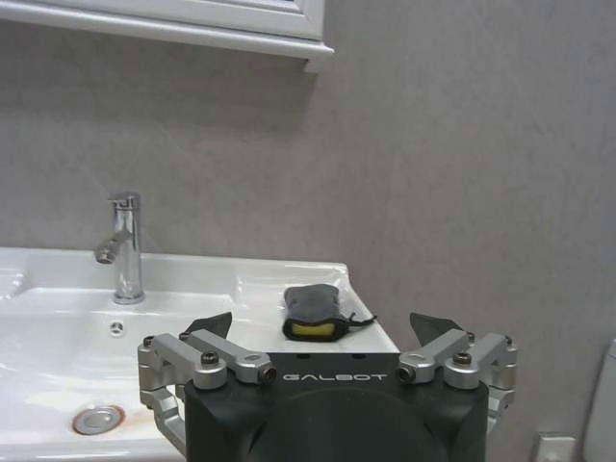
How far is the spot at (270, 334) from where the picture was taken?
a: 60.3 cm b: 31.9 cm
Answer: a
Please compute the straight-line distance between the spot at (537, 49) and the spot at (270, 334).
a: 19.2 cm b: 38.3 cm c: 76.7 cm
Answer: c
the depth at the spot at (147, 271)?
a: 119.1 cm b: 70.4 cm
Answer: b
depth from camera for the spot at (380, 49)
a: 71.6 cm b: 121.4 cm c: 24.9 cm d: 42.2 cm
Answer: a
Find the real distance, not the image one, between the spot at (147, 271) and the spot at (348, 332).
a: 9.1 cm b: 18.9 cm c: 80.8 cm d: 39.1 cm
Answer: d
what is distance of the spot at (537, 49) to the camera
a: 115.0 cm b: 75.7 cm
Answer: b
Guess how far the spot at (348, 332) is from the lens.
a: 98.2 cm b: 57.9 cm
Answer: b
